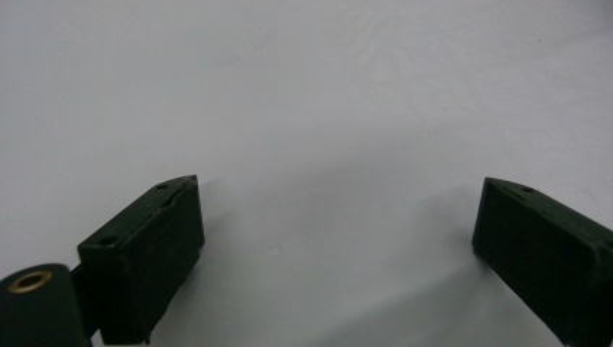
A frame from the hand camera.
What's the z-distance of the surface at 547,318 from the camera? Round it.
About 0.06 metres from the camera.
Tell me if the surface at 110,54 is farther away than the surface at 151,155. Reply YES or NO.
YES
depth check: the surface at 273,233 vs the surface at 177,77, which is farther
That would be the surface at 177,77.
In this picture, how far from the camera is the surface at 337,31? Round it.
The surface at 337,31 sits about 0.15 metres away.
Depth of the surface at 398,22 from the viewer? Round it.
0.15 metres or so.
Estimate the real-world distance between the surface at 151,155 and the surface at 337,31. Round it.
Around 0.10 metres, point to point.
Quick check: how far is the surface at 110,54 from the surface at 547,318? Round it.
Straight line: 0.19 metres.
